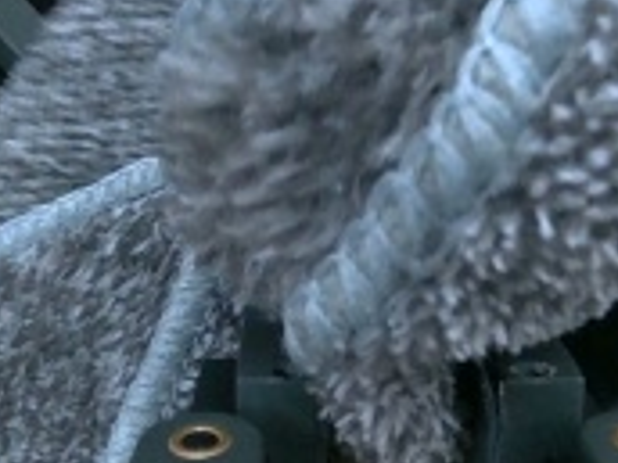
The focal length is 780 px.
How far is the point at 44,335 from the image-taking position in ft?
0.43

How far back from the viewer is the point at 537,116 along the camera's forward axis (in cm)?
7.0

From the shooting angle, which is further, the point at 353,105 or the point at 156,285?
the point at 156,285

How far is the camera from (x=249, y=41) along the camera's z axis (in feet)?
0.26

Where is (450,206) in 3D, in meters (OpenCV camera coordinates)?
(0.013, -0.002, 0.072)

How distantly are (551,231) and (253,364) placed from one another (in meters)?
0.03

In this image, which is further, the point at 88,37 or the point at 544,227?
the point at 88,37

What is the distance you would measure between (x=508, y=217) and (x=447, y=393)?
21 mm

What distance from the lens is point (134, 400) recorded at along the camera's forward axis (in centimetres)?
11.3

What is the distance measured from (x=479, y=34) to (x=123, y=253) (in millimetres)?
67

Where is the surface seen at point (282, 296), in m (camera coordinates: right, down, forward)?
(-0.003, 0.007, 0.084)

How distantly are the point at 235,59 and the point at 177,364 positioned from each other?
45 mm

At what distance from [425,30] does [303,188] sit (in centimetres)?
1.9

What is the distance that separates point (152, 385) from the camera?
0.354ft

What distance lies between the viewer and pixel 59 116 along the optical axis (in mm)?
116

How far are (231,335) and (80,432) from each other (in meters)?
0.05

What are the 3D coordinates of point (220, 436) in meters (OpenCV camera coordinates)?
(-0.008, 0.019, 0.071)

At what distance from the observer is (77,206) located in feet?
0.38

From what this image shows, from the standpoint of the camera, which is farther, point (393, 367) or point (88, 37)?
point (88, 37)

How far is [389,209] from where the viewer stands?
0.243 ft

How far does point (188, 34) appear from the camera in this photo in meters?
0.08
